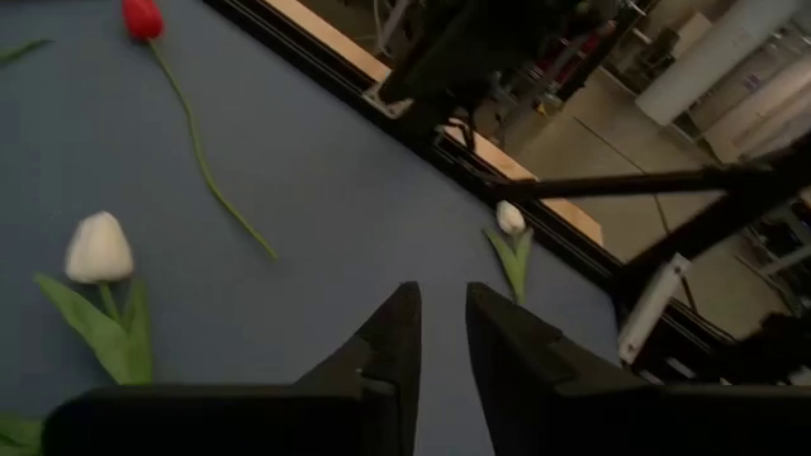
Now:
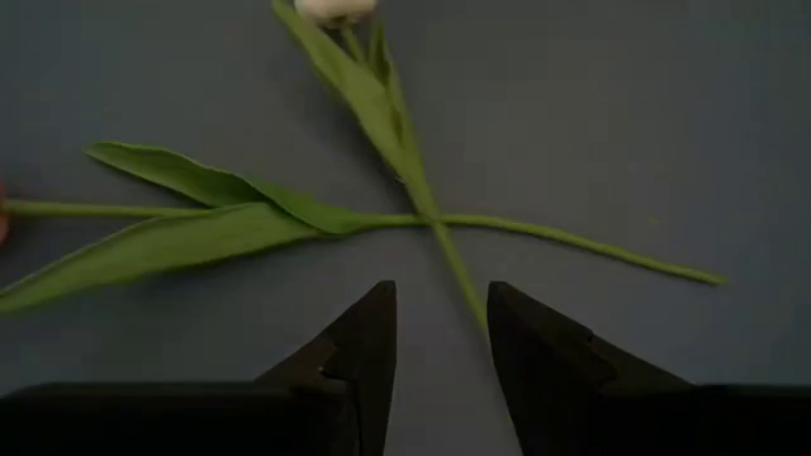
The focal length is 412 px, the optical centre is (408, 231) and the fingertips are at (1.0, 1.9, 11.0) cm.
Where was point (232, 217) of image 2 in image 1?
out of view
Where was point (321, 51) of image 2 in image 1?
[74, 310]
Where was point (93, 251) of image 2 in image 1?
out of view
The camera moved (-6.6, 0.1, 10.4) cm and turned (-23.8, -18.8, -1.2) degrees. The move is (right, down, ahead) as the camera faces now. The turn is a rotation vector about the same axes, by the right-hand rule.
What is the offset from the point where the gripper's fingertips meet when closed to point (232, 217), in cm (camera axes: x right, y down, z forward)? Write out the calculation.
In image 1: out of view, so can't triangulate
Depth ≈ 14.1 cm
Right of the camera = (x - centre x) * depth / focal length = (232 - 408) * 14.1 / 412 = -6.0 cm
Down from the camera = (y - centre y) * depth / focal length = (217 - 231) * 14.1 / 412 = -0.5 cm
Offset = (right, down, depth) - fingertips = (-6.0, -0.5, 14.1) - (1.0, 1.9, 11.0) = (-7.0, -2.4, 3.1) cm
Between the fingers? no
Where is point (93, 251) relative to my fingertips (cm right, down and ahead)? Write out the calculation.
In image 1: out of view, so can't triangulate
Depth ≈ 12.3 cm
Right of the camera = (x - centre x) * depth / focal length = (93 - 408) * 12.3 / 412 = -9.4 cm
Down from the camera = (y - centre y) * depth / focal length = (251 - 231) * 12.3 / 412 = 0.6 cm
Offset = (right, down, depth) - fingertips = (-9.4, 0.6, 12.3) - (1.0, 1.9, 11.0) = (-10.4, -1.3, 1.3) cm
Between the fingers? no
